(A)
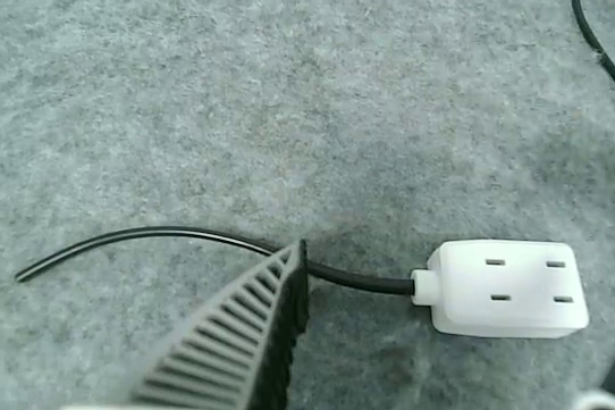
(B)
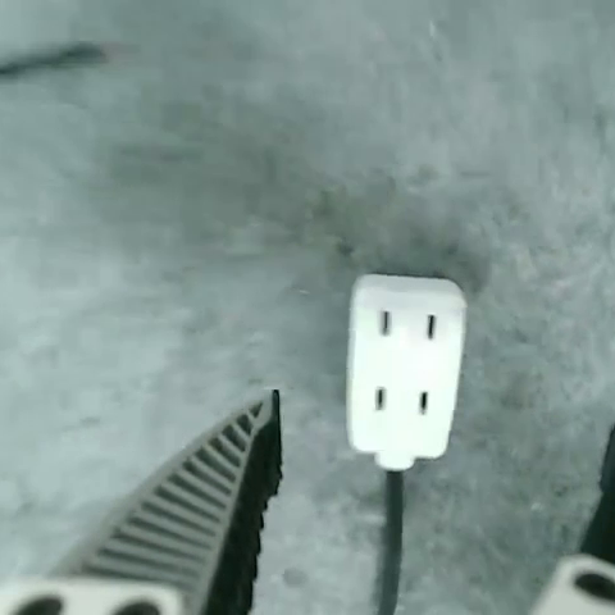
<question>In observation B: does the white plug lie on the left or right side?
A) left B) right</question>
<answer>B)</answer>
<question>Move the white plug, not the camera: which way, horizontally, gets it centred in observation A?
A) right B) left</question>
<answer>B)</answer>
